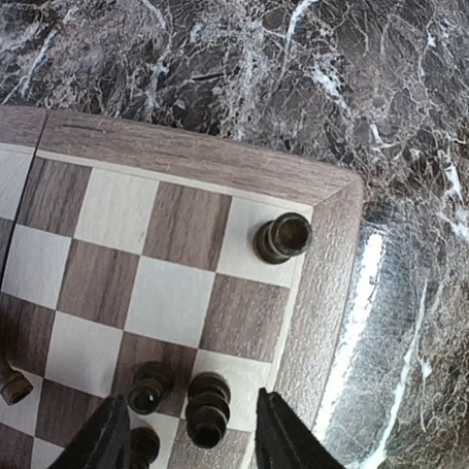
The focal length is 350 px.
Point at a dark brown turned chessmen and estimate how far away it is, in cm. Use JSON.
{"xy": [282, 237], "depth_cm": 10.6}
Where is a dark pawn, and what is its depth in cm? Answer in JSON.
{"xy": [153, 386], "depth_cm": 10.8}
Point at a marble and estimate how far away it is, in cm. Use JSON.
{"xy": [386, 77], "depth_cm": 16.9}
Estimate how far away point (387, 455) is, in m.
0.138
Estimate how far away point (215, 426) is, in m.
0.090
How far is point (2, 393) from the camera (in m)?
0.116
